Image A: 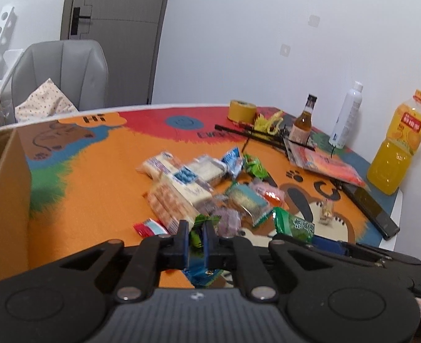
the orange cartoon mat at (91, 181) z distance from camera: 31 centimetres
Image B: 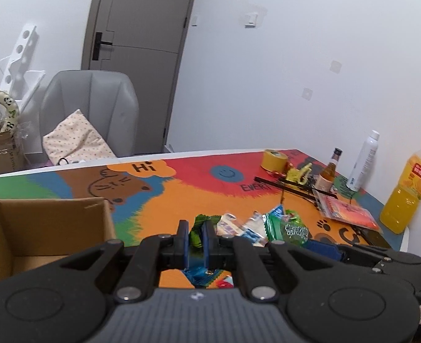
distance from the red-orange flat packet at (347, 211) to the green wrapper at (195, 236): 56 centimetres
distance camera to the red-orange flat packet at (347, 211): 54 centimetres
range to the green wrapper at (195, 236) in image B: 14 centimetres
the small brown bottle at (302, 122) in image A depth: 57 centimetres
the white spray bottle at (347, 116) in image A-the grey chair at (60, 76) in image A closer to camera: The white spray bottle
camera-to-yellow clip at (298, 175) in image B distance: 65 centimetres
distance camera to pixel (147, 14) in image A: 161 centimetres
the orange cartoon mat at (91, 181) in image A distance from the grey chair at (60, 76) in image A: 88 centimetres
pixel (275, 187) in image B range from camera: 63 centimetres
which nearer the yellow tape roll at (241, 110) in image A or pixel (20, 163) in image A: Pixel (20, 163) in image A
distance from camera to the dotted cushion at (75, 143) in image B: 88 centimetres
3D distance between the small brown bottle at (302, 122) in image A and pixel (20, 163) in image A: 61 centimetres
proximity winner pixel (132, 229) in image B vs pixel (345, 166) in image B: Pixel (132, 229) in image B
